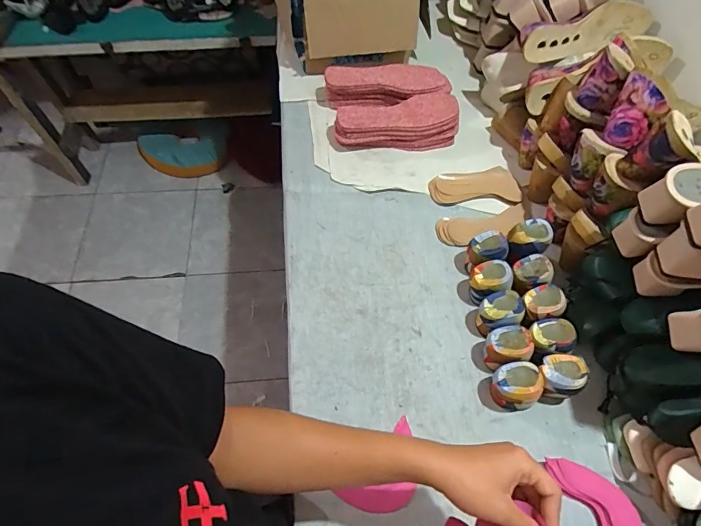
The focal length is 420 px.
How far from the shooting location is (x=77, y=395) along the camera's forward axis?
196 mm

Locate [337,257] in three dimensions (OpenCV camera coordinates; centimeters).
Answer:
(-2.2, -0.9, 69.9)

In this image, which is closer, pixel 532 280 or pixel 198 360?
pixel 198 360

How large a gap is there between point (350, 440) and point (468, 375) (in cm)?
29.8

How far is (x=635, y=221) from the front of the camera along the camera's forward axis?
51.8 centimetres

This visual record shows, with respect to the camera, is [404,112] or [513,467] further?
[404,112]

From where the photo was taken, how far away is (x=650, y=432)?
0.535 m

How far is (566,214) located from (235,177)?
1.308 meters

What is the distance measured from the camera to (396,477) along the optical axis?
14.29 inches

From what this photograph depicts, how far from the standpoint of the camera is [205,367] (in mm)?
361

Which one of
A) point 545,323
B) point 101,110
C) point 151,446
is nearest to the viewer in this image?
point 151,446

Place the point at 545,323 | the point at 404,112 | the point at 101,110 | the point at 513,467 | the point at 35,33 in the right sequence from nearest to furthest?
1. the point at 513,467
2. the point at 545,323
3. the point at 404,112
4. the point at 35,33
5. the point at 101,110

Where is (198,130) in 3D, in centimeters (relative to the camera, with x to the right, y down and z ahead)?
(-60.9, -53.3, 167.1)

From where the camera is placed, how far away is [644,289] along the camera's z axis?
544 millimetres

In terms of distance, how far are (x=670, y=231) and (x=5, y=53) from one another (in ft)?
4.897

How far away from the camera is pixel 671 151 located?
0.501 meters

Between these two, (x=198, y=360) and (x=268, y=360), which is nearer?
(x=198, y=360)

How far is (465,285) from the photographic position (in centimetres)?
69.6

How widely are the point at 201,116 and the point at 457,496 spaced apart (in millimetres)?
1561

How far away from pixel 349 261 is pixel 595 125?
17.05 inches

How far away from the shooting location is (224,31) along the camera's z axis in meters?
1.219

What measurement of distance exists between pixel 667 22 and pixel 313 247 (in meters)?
0.728

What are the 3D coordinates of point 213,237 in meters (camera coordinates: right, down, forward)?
(-0.505, -0.094, 1.535)
